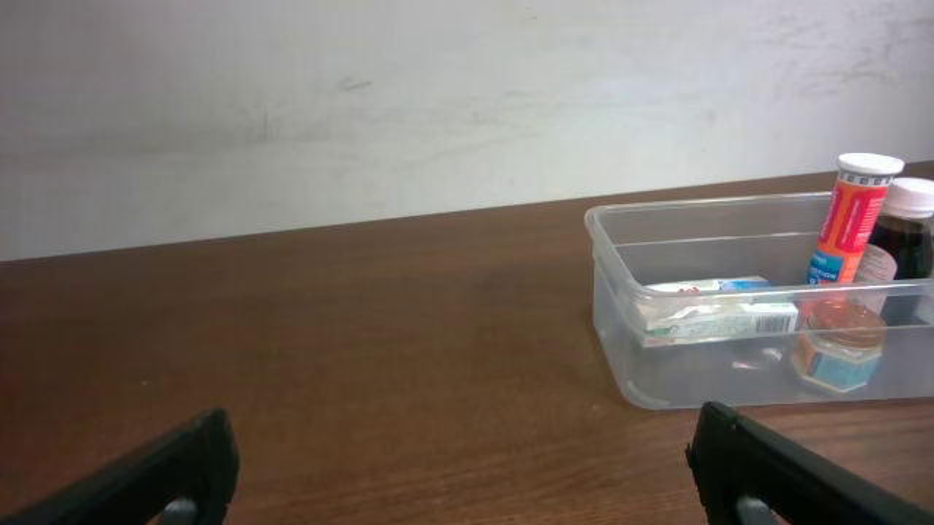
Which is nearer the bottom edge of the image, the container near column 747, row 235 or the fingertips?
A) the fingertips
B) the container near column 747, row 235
A) the fingertips
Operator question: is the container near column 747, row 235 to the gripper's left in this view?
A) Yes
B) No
B) No
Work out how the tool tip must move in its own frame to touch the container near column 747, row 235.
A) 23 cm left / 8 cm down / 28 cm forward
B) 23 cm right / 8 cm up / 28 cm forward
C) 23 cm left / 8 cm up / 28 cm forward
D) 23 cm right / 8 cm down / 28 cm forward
D) 23 cm right / 8 cm down / 28 cm forward
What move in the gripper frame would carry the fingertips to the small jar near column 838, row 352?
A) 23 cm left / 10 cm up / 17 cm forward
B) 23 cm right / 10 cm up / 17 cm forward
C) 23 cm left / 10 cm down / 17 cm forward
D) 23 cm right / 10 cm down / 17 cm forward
D) 23 cm right / 10 cm down / 17 cm forward
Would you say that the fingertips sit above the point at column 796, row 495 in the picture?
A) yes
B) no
A) yes
